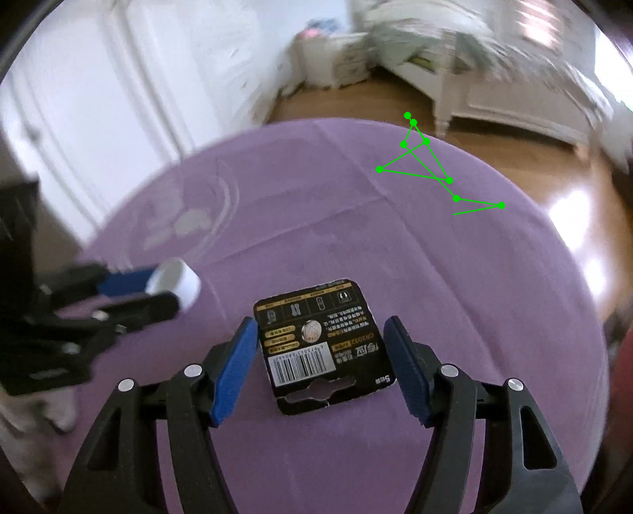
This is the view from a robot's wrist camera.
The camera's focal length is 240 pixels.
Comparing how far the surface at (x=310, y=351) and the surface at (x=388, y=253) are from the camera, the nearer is the surface at (x=310, y=351).
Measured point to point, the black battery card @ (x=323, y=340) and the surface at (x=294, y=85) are 279.1 cm apart.
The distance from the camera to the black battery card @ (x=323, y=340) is 11.4 cm.
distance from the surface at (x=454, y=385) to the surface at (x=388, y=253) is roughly 10.6 cm
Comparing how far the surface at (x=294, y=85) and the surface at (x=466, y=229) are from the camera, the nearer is the surface at (x=466, y=229).
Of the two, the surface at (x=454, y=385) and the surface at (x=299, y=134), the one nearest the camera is the surface at (x=454, y=385).
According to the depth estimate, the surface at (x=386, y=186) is 19.3 cm from the camera.
